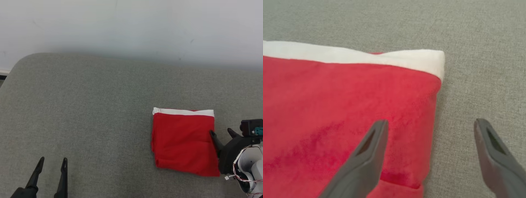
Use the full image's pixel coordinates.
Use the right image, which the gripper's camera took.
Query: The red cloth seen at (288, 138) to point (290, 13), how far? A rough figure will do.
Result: approximately 9 inches
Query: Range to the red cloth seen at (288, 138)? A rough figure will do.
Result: approximately 6 inches
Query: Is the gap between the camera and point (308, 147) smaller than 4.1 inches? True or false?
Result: false
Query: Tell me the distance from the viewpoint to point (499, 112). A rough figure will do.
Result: approximately 6 inches
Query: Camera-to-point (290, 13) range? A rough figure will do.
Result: approximately 13 inches
